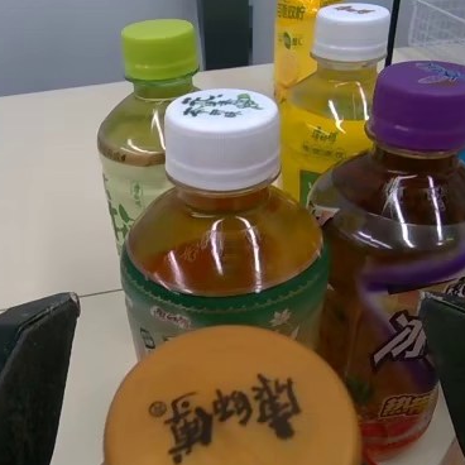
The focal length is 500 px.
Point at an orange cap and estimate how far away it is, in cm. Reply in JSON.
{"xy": [231, 444], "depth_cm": 6.0}
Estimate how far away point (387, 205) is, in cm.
14.6
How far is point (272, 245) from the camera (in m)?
0.134
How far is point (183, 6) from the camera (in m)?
0.728
